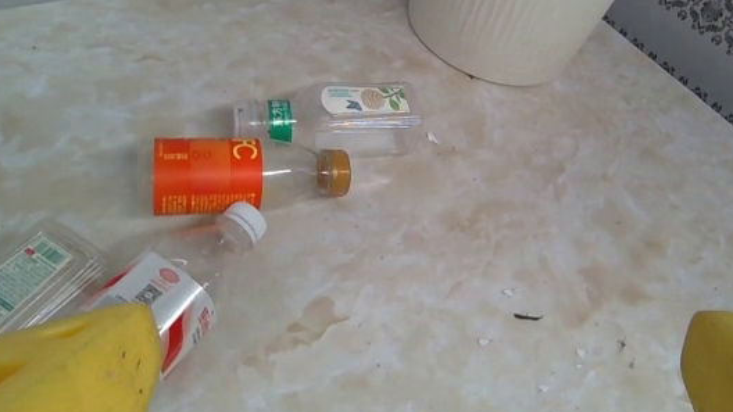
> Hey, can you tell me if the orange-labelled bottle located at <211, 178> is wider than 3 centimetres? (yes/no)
yes
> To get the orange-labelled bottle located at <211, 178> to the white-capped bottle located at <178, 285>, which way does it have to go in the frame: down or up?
down
